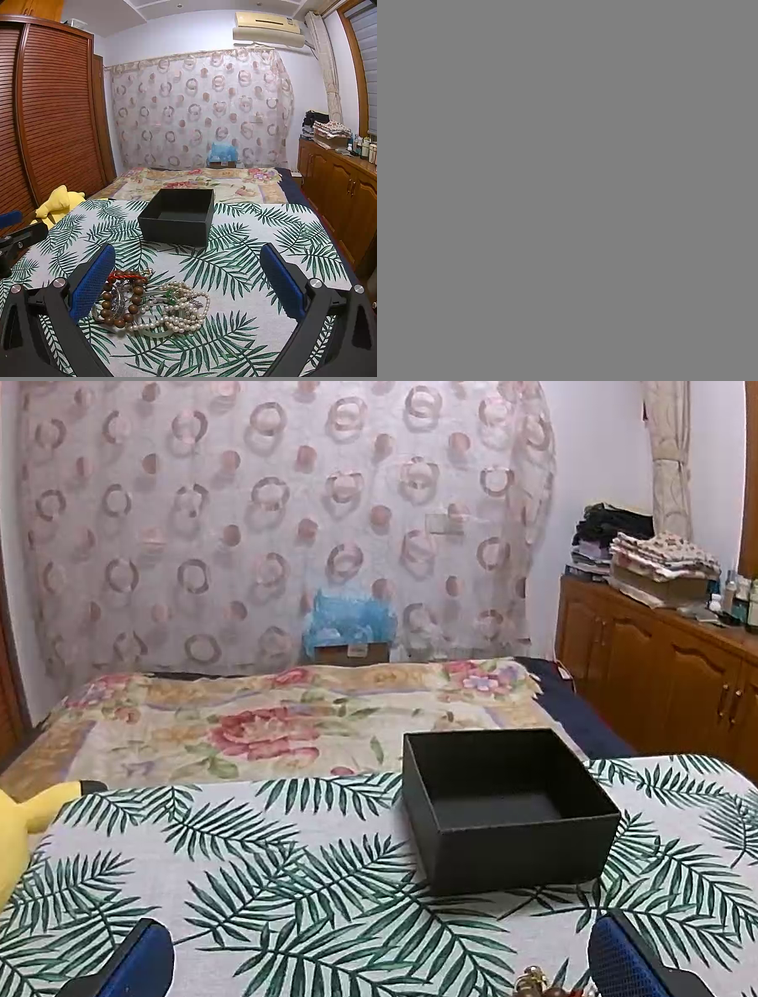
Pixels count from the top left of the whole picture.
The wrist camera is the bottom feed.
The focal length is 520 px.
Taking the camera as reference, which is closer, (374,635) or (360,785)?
(360,785)

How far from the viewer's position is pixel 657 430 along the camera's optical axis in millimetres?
1796

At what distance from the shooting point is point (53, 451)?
1713 millimetres

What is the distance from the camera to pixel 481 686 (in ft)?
4.853

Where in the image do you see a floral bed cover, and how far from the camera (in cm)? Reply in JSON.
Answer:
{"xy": [292, 716], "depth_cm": 127.6}

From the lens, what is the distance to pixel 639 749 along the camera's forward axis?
1758mm

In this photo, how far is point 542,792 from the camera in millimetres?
422

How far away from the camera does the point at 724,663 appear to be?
1.320 metres

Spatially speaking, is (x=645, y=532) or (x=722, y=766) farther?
(x=645, y=532)

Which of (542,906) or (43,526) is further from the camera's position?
(43,526)

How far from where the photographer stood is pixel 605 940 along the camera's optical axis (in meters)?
0.094

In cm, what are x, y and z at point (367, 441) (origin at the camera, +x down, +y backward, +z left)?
(-103.2, -197.7, 4.8)

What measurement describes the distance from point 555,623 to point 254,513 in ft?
4.732

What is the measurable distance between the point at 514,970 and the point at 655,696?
5.521ft

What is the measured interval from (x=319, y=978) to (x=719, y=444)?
2312mm

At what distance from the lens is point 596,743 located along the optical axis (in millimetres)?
1170

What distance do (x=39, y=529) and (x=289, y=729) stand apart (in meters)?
1.605

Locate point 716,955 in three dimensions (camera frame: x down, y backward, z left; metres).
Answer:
(0.162, -0.249, -0.221)
